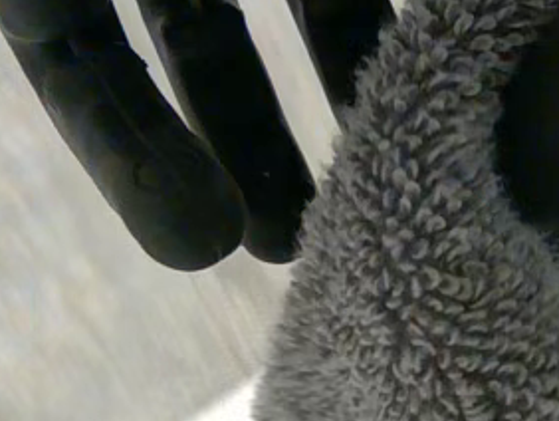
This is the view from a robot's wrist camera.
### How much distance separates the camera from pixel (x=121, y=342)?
approximately 72.2 cm

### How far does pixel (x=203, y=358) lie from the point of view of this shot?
approximately 75.3 cm

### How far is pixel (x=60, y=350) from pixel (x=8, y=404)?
approximately 5.9 cm

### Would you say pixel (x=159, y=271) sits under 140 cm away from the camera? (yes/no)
yes

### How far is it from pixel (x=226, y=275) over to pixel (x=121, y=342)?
approximately 11.3 cm

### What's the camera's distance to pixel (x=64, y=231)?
approximately 70.1 cm

